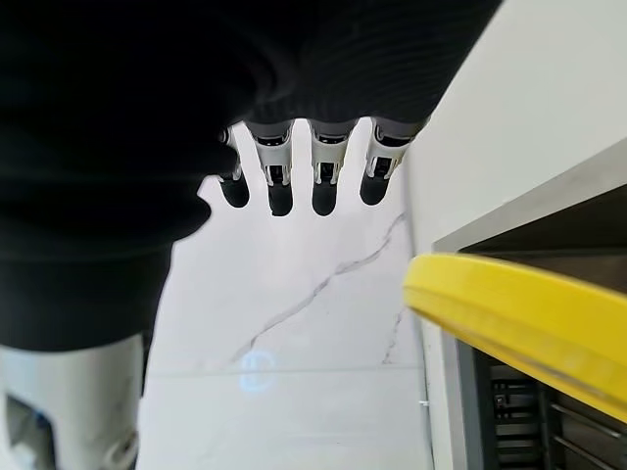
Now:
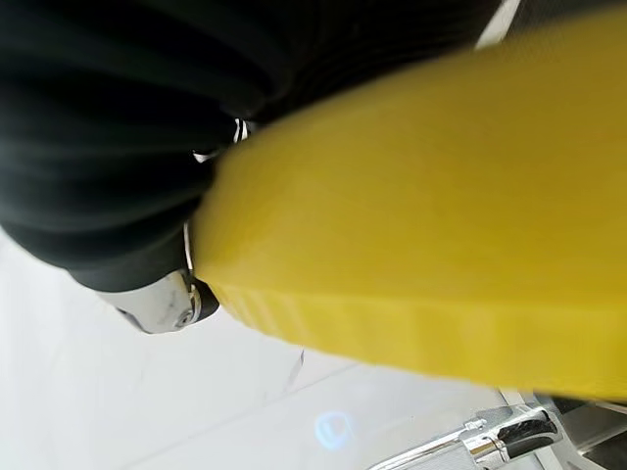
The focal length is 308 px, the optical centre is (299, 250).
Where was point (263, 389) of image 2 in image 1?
[201, 356]
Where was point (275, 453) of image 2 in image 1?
[192, 424]
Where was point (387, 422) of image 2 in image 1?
[316, 435]
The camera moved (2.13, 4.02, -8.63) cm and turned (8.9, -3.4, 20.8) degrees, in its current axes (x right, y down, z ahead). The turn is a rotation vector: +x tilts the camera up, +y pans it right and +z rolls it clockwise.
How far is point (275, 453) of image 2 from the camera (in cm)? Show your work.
Match in image 1: (192, 424)
Lens distortion: small
Without the rotation = (192, 424) rotated by (-8.9, 3.4, -20.8) degrees = (285, 518)
Parallax in y = 518 - 453 = 65 px
Pixels from centre = 518 - 250 = 268 px
Depth = (focal length · move down - pixels from centre · move ahead) / parallax = (308 · 4.02 - 268 · (-8.63)) / 65 = (1238.16 - (-2312.84)) / 65 = 3551 / 65 = 54.6 cm
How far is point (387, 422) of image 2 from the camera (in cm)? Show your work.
Match in image 1: (316, 435)
Lens distortion: small
Without the rotation = (316, 435) rotated by (-8.9, 3.4, -20.8) degrees = (419, 484)
Parallax in y = 484 - 422 = 62 px
Pixels from centre = 484 - 250 = 234 px
Depth = (focal length · move down - pixels from centre · move ahead) / parallax = (308 · 4.02 - 234 · (-8.63)) / 62 = (1238.16 - (-2019.42)) / 62 = 3257.58 / 62 = 52.5 cm
